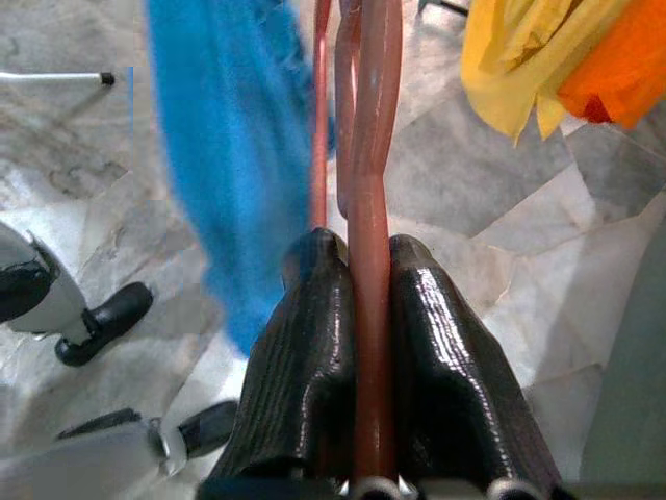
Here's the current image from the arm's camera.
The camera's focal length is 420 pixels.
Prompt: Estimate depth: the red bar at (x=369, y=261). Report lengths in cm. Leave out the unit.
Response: 7.5

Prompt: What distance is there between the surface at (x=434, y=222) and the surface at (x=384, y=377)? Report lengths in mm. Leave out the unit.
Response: 842

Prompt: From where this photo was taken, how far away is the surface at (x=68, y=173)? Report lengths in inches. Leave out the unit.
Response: 35.0

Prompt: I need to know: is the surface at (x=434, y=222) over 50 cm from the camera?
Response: Yep.

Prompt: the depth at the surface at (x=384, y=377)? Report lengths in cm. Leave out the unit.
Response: 6.7

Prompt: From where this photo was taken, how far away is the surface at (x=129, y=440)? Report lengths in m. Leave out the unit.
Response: 0.411

